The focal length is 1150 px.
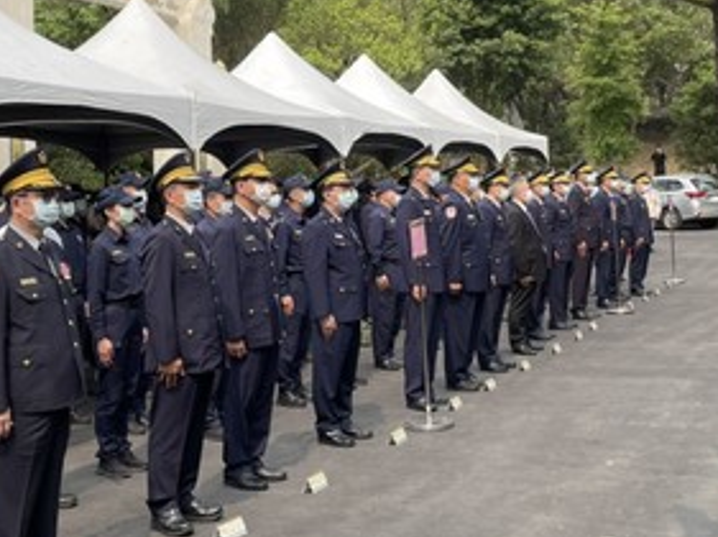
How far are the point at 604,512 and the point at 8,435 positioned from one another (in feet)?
11.2

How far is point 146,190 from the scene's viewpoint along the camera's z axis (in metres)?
9.56

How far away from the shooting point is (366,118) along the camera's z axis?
1539 centimetres

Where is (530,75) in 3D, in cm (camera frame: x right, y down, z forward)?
(573, -650, 3877)

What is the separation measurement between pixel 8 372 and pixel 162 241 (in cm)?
155

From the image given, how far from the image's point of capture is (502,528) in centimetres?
639

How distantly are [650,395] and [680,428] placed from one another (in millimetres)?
1374

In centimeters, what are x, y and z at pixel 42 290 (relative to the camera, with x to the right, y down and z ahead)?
(-141, 10, 506)

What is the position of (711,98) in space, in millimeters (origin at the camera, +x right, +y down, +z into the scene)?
(13008, -6320, 43176)

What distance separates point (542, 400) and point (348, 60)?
1066 inches

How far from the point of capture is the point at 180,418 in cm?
634

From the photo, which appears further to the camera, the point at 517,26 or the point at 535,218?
the point at 517,26

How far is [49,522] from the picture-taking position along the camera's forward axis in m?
5.23

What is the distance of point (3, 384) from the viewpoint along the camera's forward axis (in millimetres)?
4912

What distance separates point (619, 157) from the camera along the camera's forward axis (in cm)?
4048

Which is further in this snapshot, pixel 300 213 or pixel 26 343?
pixel 300 213

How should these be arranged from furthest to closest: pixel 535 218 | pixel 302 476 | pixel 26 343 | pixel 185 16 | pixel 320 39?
pixel 320 39 > pixel 185 16 > pixel 535 218 > pixel 302 476 > pixel 26 343

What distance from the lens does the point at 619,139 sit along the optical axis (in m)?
40.0

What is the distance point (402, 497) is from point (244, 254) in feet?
5.76

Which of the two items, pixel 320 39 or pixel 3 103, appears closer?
pixel 3 103

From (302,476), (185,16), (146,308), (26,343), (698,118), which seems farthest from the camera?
(698,118)

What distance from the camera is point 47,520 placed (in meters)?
5.21

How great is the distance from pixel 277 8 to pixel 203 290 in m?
27.9
